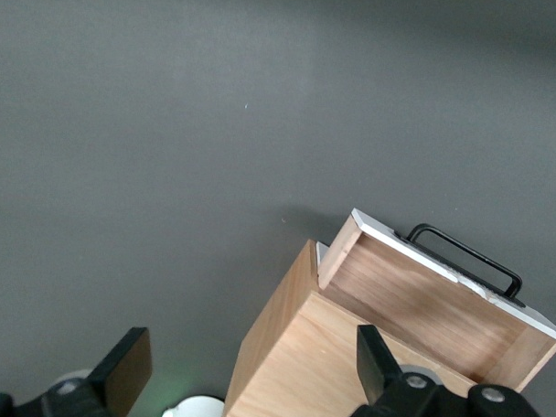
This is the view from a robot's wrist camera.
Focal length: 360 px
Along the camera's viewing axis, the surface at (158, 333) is 709 mm out.
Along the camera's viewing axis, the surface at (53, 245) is 678 mm out.
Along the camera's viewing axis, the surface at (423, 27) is 539 mm out.
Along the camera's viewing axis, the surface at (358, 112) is 577 mm out.
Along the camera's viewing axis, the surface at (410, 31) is 542 mm out.
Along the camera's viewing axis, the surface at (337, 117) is 581 mm out.
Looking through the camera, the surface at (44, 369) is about 755 mm away.
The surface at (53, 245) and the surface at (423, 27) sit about 754 mm from each other.
